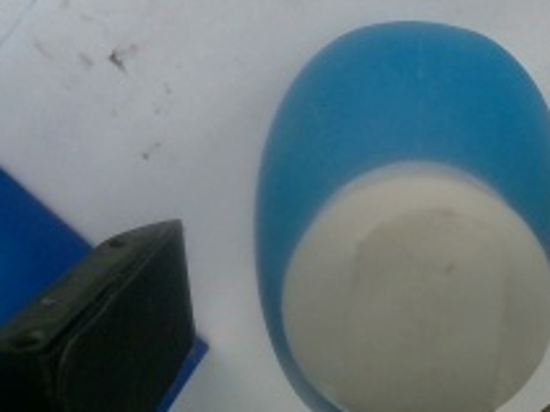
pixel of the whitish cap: 418,301
